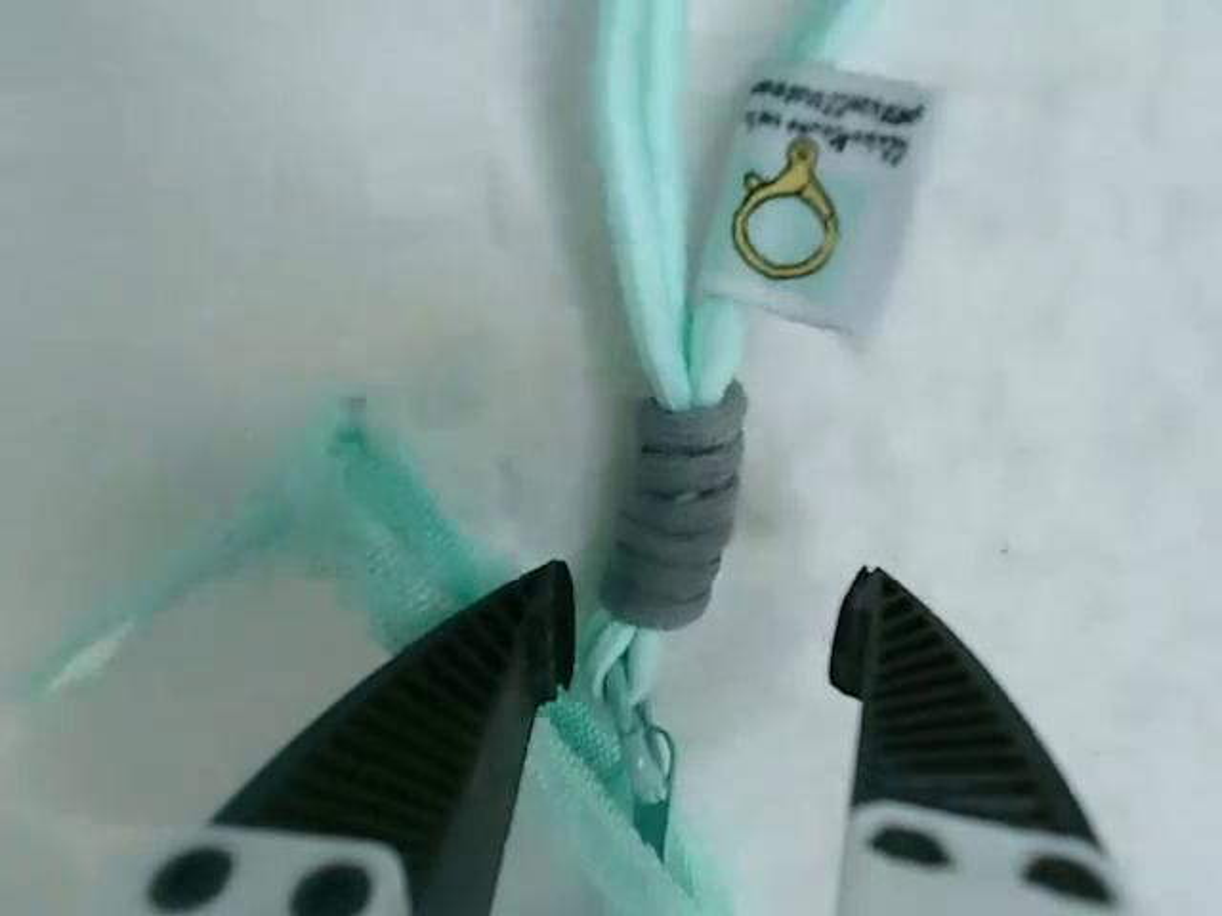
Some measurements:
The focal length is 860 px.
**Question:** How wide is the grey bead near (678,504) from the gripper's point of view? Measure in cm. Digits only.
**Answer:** 1.8

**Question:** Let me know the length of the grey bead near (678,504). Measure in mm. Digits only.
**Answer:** 39

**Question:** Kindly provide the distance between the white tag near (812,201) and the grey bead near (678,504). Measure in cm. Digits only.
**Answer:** 5.2

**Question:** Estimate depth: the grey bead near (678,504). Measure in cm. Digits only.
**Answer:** 14.2

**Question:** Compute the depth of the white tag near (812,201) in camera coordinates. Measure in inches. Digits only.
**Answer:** 5.0

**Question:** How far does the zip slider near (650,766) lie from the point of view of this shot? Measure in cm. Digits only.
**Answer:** 16.0

